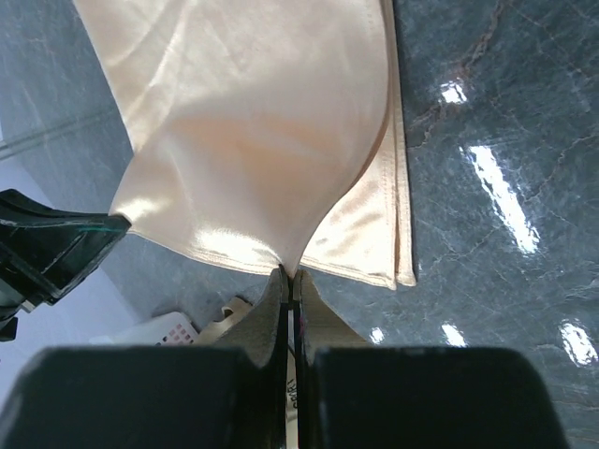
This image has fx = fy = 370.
Prompt: how far away is point (551, 36) from the camera in this shot
(A) 4.8in (B) 2.9in (C) 8.0in (D) 13.1in
Response: A

Prompt: How much more distant than point (577, 64) is point (299, 119)?
(A) 1.7in (B) 3.3in
Response: B

Prompt: camera distance: point (89, 90) less than point (53, 126)?
(A) Yes (B) No
Response: A

Prompt: what depth is point (217, 55) at
(A) 14.2in (B) 8.7in (C) 5.3in (D) 3.3in
Response: B

Prompt: what is distance between point (508, 166) and point (551, 36)
(A) 1.9in (B) 3.9in
Response: A

Prompt: Guess how far point (508, 166) is from the lens.
(A) 6.0in (B) 28.0in (C) 13.0in
Response: A

Prompt: Point (89, 90) to point (53, 126), how far?
(A) 7.1in (B) 4.4in (C) 11.6in
Response: A

